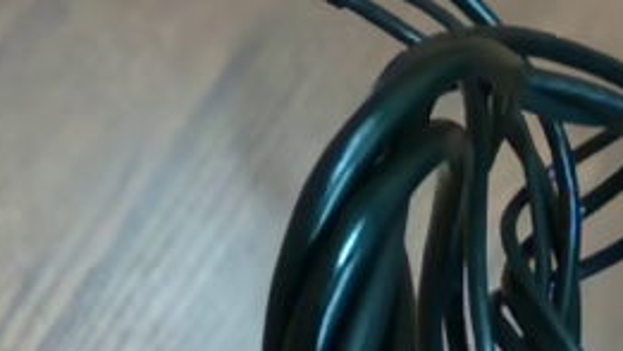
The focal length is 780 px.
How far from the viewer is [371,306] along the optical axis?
88 millimetres

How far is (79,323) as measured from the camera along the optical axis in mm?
369

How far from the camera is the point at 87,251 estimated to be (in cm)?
38.0

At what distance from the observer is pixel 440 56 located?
4.63 inches

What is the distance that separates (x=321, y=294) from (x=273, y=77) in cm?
33.4

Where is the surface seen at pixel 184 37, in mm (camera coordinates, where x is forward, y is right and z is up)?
(421, -67, 73)

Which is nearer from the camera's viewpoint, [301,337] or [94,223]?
[301,337]

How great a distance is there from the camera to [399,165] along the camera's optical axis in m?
0.10

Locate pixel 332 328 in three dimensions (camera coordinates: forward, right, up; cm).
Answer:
(8.8, 0.2, -1.8)

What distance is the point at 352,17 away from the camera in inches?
16.96

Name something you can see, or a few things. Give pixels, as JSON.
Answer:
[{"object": "cables", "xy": [483, 263]}]

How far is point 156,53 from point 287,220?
114 mm

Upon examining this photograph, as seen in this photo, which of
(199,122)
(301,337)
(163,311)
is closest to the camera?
(301,337)

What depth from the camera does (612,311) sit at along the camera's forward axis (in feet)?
1.27

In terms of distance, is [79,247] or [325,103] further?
[325,103]

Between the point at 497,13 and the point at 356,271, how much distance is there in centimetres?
37.5

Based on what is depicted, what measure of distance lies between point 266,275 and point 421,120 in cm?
27.9

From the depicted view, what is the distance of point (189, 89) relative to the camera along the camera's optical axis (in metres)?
0.41
